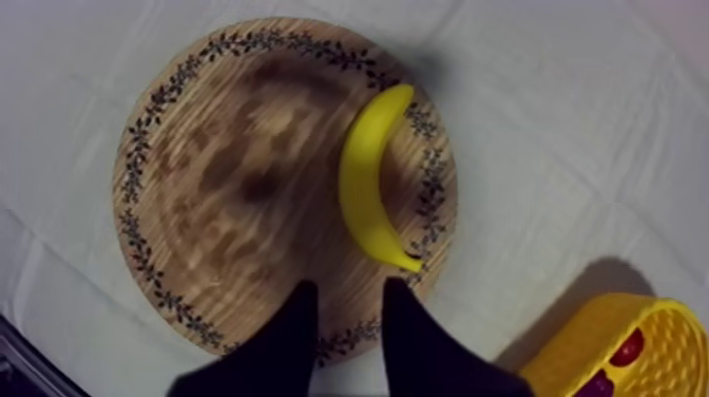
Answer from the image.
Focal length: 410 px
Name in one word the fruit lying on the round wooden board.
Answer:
Banana
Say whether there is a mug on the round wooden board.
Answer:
No, there is no mug on the board.
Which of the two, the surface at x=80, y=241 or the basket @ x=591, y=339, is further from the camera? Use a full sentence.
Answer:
Between the basket @ x=591, y=339 and the surface at x=80, y=241, the one that lies farther from the camera is the surface at x=80, y=241.
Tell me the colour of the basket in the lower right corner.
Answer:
The basket is yellow.
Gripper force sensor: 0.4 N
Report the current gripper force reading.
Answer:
0.4 N
